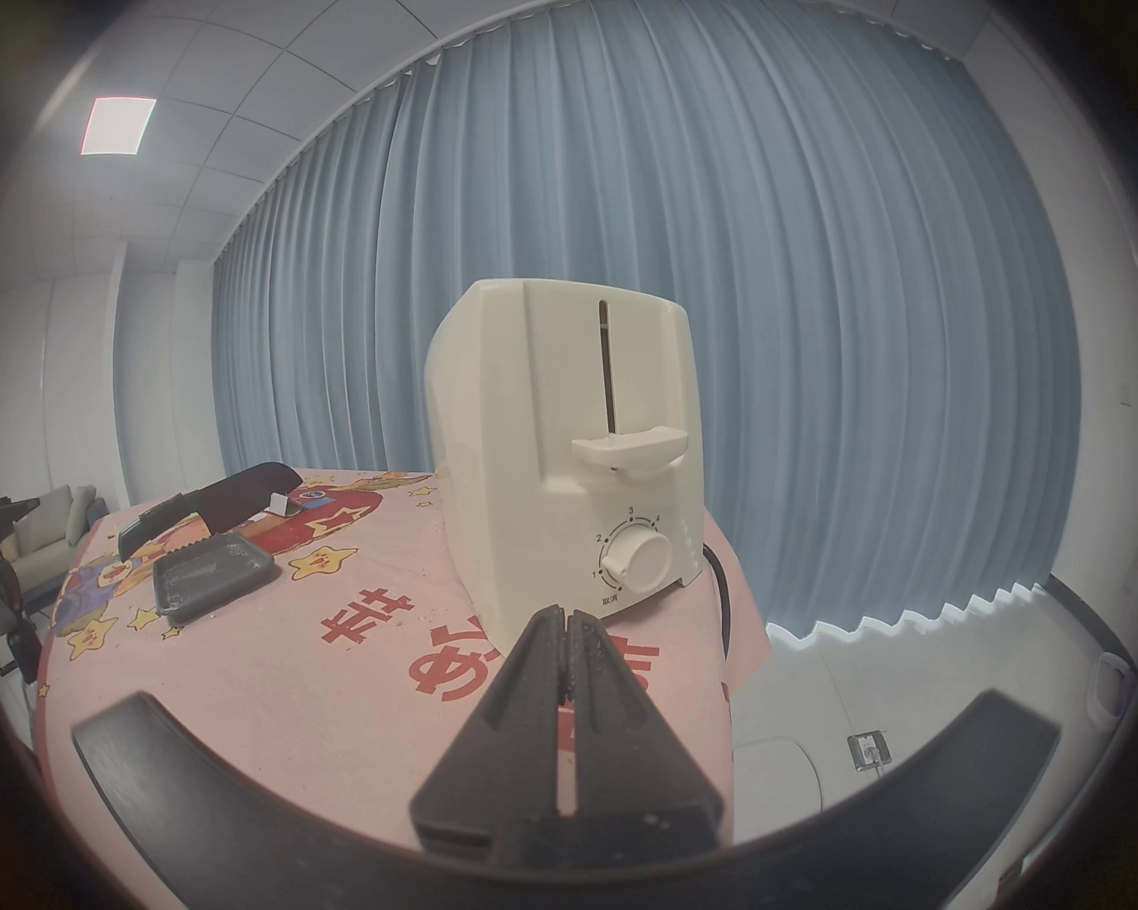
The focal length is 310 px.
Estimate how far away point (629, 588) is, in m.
0.12
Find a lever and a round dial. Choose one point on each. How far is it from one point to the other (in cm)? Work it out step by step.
Lever: pixel (649, 450), depth ~ 11.6 cm
Round dial: pixel (638, 557), depth ~ 12.1 cm
Difference across the image ~ 4.4 cm
Depth difference = 12.1 - 11.6 = 0.5 cm
Total distance = sqrt(difference across the image**2 + depth difference**2) = sqrt(4.4**2 + 0.5**2) = 4.4 cm
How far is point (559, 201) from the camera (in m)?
0.74
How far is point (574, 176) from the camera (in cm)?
72.9
